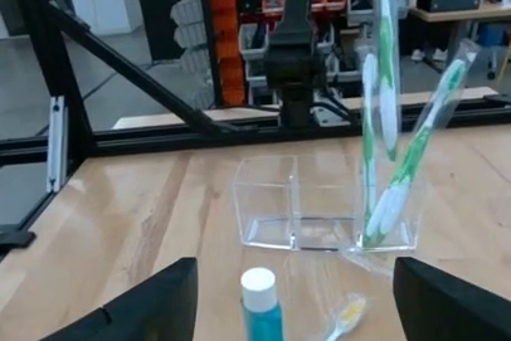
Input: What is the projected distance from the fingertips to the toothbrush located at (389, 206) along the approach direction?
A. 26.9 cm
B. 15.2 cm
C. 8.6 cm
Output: A. 26.9 cm
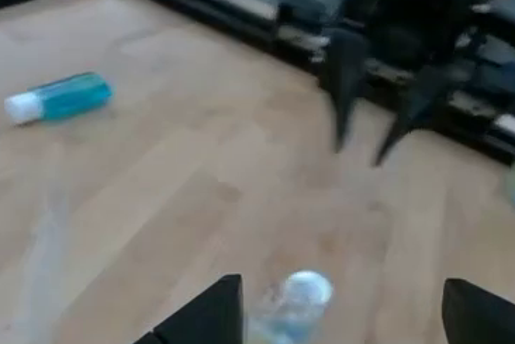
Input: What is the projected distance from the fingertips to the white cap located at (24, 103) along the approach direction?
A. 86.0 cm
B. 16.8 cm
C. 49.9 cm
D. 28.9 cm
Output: D. 28.9 cm
